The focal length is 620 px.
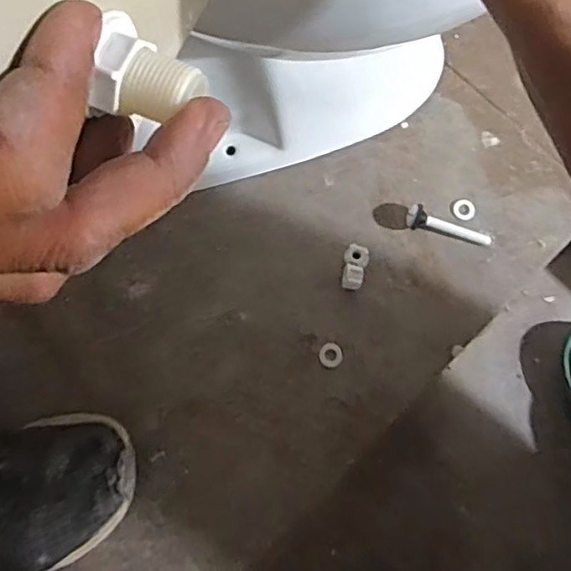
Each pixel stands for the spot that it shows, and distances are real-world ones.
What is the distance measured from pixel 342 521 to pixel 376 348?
0.18 meters

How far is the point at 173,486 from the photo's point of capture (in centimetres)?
59.2

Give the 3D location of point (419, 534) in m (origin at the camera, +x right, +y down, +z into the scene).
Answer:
(0.131, 0.229, 0.654)

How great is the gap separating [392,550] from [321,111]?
428 mm

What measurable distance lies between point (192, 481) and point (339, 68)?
0.40 meters

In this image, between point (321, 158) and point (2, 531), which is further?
point (321, 158)

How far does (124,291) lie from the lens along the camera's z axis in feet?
2.08

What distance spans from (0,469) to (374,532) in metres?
0.34

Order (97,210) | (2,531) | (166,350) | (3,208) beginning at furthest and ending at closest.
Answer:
(166,350)
(2,531)
(97,210)
(3,208)

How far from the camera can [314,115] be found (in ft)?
1.98

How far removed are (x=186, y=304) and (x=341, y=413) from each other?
176mm

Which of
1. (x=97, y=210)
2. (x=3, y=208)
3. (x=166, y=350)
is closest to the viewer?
(x=3, y=208)

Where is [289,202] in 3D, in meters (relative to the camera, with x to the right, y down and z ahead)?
(0.005, -0.087, 0.620)

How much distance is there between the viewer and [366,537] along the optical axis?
0.66 metres

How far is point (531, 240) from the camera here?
596mm

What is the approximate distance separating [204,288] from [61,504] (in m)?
0.21

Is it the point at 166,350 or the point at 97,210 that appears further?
the point at 166,350

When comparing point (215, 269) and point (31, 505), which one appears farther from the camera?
point (215, 269)

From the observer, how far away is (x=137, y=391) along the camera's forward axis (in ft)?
1.98

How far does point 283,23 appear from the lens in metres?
0.32

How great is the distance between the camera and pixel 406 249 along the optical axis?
0.60 m

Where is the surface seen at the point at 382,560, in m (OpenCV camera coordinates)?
(0.094, 0.249, 0.650)

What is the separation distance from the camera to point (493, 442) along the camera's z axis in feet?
2.17
